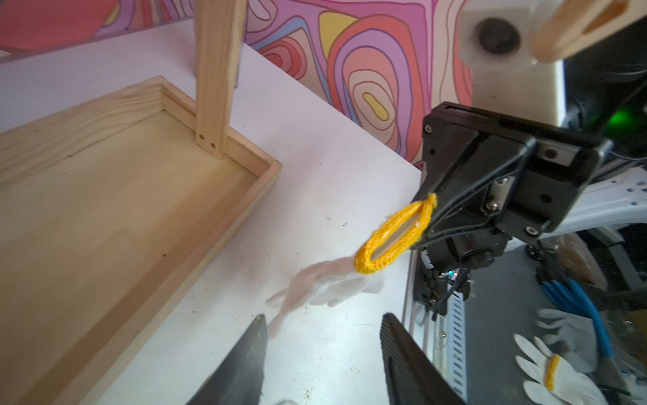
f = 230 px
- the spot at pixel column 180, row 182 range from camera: 333 millimeters.
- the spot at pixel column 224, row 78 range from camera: 274 millimeters.
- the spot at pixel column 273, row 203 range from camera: 387 millimeters.
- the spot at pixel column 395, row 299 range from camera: 390 millimeters.
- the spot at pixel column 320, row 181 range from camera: 458 millimeters.
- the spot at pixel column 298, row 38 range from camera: 595 millimeters.
